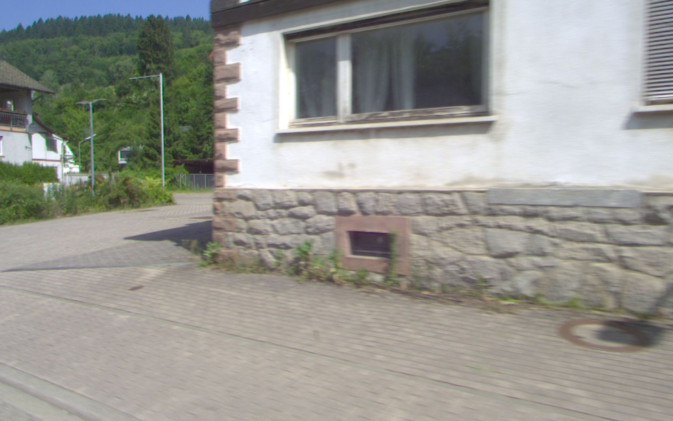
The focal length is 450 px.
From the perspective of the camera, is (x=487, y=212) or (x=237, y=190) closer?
(x=487, y=212)

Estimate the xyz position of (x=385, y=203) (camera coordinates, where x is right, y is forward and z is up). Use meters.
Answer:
(0.63, 5.59, 0.08)

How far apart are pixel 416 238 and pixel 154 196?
21.5 metres

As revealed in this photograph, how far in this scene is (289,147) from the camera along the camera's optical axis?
643 cm

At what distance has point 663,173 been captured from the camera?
4104mm

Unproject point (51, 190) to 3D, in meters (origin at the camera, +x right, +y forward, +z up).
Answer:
(-12.07, 19.82, 0.84)

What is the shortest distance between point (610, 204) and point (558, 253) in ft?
2.27

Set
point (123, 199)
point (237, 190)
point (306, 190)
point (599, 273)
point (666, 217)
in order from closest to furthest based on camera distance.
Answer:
point (666, 217) → point (599, 273) → point (306, 190) → point (237, 190) → point (123, 199)

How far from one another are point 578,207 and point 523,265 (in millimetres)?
819

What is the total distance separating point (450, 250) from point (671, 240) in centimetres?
217

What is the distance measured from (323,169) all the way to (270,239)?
1.32m

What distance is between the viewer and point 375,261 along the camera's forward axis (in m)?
5.73

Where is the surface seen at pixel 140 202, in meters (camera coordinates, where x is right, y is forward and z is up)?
(-9.80, 23.23, 0.40)

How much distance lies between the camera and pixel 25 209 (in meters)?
18.1

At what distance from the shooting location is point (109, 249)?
395 inches

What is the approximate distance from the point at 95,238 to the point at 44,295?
5668 millimetres

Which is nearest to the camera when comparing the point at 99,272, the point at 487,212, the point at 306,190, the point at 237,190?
the point at 487,212

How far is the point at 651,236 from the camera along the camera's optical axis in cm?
412

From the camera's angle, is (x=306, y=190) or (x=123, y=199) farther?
(x=123, y=199)

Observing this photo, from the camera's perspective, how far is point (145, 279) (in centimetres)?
684

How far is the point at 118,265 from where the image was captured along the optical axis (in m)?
7.87

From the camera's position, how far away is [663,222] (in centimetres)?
408

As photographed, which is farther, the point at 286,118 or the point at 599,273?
the point at 286,118
